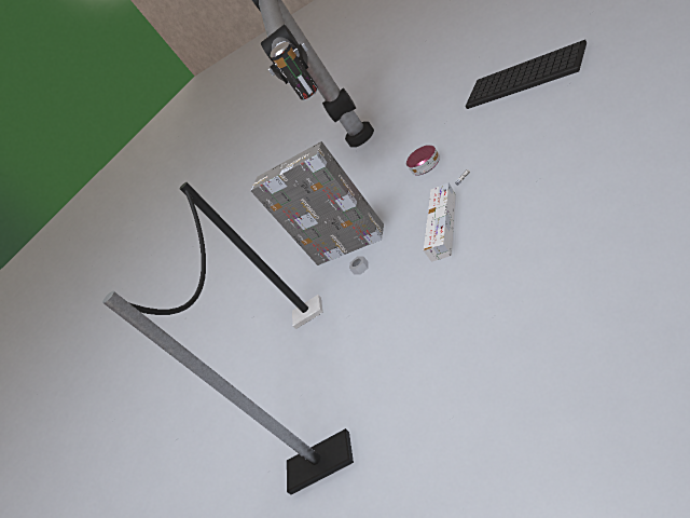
closer to camera (the keyboard at pixel (527, 75) vs the box at pixel (440, 222)) ... the box
depth reading for the can at pixel (293, 71) ... 120cm
point (283, 220) z distance from camera ... 122cm
point (313, 227) distance from lens ... 122cm
the box at pixel (440, 222)–the keyboard at pixel (527, 75) distance ... 55cm
point (300, 220) distance to camera ... 121cm
point (437, 196) camera distance ... 113cm
